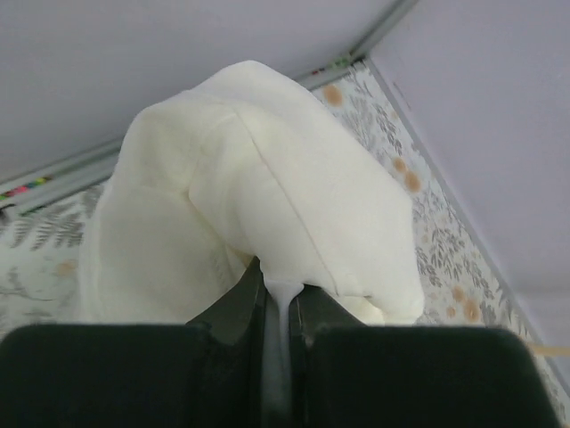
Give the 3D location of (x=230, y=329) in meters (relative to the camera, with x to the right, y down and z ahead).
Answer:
(-0.012, 0.023, 0.072)

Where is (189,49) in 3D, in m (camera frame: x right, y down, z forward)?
(-0.103, -0.179, 0.363)

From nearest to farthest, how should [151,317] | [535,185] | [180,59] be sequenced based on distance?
[151,317] < [180,59] < [535,185]

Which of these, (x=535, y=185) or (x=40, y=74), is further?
(x=535, y=185)

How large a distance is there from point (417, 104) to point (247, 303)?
2.222ft

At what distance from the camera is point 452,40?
0.563 meters

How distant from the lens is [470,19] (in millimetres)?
531

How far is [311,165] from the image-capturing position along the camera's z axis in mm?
133

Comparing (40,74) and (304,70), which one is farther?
(304,70)

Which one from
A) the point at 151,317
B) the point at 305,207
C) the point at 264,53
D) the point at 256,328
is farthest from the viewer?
the point at 264,53

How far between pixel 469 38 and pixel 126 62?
51.5 centimetres

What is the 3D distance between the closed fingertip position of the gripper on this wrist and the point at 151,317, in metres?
0.062

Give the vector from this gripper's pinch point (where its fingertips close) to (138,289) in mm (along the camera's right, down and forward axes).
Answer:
(-63, 13, 5)

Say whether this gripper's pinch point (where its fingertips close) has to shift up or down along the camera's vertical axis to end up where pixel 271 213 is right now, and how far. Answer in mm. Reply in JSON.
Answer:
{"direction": "up", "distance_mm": 20}

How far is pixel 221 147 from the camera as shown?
0.433 feet

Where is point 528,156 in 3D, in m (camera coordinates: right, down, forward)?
(0.399, -0.103, 0.565)

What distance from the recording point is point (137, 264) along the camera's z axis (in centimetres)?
15.4

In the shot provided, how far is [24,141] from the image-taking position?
342 mm

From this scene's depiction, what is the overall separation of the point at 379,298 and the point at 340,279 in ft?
0.076

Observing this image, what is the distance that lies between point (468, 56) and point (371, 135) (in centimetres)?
19.5

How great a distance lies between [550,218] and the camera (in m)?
0.586

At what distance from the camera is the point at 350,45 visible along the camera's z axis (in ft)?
2.157

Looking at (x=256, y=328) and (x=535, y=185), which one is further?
(x=535, y=185)

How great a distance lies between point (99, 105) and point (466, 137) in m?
0.588

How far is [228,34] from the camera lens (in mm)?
379

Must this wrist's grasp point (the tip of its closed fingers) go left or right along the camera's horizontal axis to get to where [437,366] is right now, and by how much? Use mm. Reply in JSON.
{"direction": "right", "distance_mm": 18}

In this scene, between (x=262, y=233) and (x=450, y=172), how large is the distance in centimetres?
66.1
